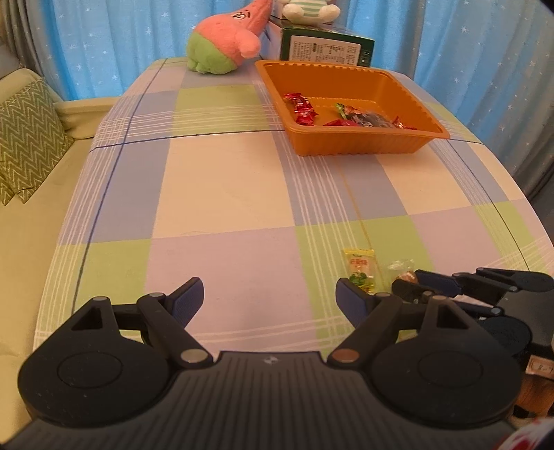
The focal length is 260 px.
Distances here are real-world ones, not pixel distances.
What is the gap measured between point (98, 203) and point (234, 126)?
219mm

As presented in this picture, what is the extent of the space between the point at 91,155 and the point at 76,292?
0.717 ft

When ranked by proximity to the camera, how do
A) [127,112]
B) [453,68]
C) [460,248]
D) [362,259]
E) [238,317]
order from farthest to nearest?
[453,68]
[127,112]
[460,248]
[362,259]
[238,317]

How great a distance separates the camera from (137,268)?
0.215 m

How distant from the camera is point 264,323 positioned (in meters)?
0.198

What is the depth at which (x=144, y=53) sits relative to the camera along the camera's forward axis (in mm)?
749

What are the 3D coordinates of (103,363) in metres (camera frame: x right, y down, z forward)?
(-0.043, 0.037, 0.048)

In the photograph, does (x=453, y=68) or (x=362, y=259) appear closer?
(x=362, y=259)

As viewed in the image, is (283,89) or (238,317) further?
(283,89)

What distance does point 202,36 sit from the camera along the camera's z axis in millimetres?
425

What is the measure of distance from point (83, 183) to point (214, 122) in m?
0.211

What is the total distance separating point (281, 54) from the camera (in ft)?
1.389

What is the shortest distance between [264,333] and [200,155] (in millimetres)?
230

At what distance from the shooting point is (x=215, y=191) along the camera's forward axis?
0.281 meters

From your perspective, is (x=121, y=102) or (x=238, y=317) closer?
(x=238, y=317)

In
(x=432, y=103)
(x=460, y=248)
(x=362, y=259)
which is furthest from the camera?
(x=432, y=103)

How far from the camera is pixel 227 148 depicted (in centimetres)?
32.9

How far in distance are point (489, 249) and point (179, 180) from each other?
418mm

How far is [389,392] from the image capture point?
1.72 inches

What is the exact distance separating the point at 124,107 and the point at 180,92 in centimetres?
11.3

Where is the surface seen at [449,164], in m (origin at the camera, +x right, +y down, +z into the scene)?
(0.315, -0.096, 0.367)

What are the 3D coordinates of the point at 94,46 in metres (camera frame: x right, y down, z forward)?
(-0.732, -0.721, 0.699)

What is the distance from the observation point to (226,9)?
62.9 cm
